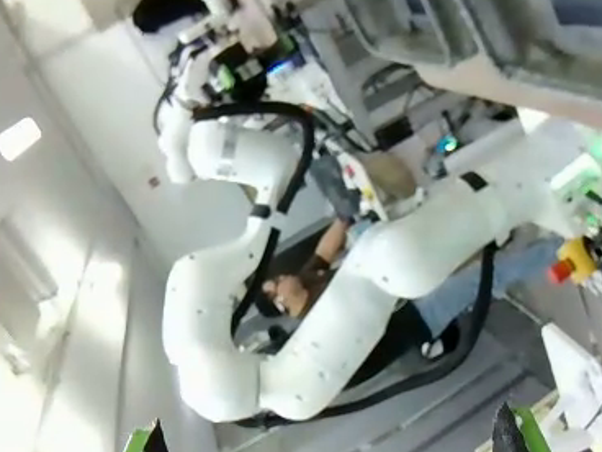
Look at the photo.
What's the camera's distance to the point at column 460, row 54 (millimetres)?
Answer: Roughly 629 millimetres.
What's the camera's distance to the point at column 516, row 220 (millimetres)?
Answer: Roughly 873 millimetres.
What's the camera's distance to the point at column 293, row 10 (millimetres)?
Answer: Roughly 2254 millimetres.
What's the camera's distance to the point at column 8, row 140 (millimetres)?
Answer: Roughly 4008 millimetres.
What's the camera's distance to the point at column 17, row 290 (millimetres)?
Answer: Roughly 3020 millimetres.
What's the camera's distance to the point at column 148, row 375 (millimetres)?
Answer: Roughly 4136 millimetres.
